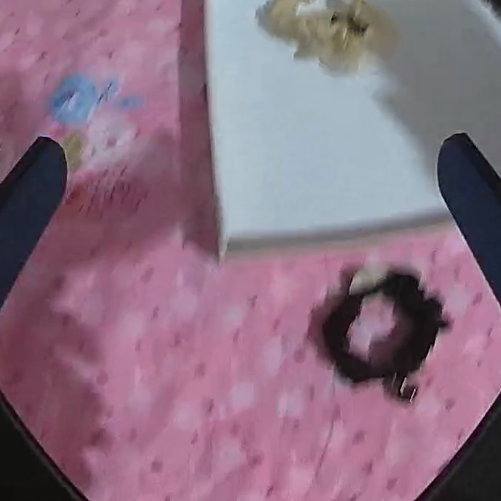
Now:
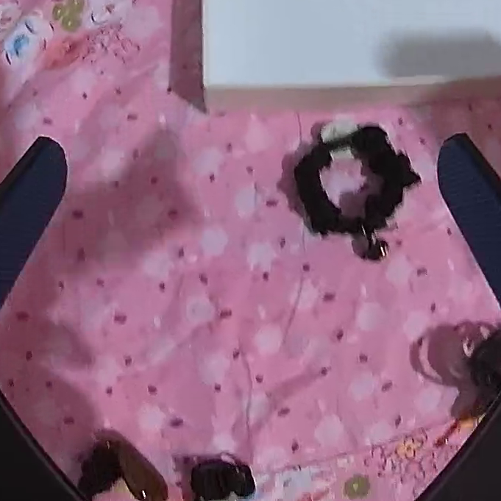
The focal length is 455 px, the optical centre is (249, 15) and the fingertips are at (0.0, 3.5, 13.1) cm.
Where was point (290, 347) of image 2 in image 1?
[321, 481]
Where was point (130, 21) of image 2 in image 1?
[135, 158]
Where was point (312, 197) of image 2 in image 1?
[341, 352]
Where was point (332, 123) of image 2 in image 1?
[362, 269]
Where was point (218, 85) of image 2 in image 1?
[238, 237]
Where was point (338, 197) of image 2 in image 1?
[368, 344]
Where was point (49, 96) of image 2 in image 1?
[57, 252]
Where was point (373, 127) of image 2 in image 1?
[404, 274]
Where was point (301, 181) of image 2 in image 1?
[330, 335]
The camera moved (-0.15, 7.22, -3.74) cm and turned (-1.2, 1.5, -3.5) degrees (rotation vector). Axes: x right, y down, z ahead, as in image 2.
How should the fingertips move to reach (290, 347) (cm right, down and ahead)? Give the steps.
Match in image 1: (321, 481)
Lens distortion: too large to triangulate
Estimated depth ≈ 17.4 cm
Right of the camera ≈ 2.0 cm
Down from the camera ≈ 15.9 cm
From the fingertips = (right, down, depth) - fingertips = (2.0, 15.9, 17.4) - (0.0, 3.5, 13.1) = (2.0, 12.4, 4.3) cm
Would the fingertips close on that exact spot? no
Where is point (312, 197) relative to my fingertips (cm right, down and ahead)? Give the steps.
Match in image 1: (341, 352)
Lens distortion: too large to triangulate
Estimated depth ≈ 22.0 cm
Right of the camera ≈ 3.3 cm
Down from the camera ≈ 9.4 cm
From the fingertips = (right, down, depth) - fingertips = (3.3, 9.4, 22.0) - (0.0, 3.5, 13.1) = (3.3, 5.9, 8.9) cm
Would the fingertips close on that exact spot? no
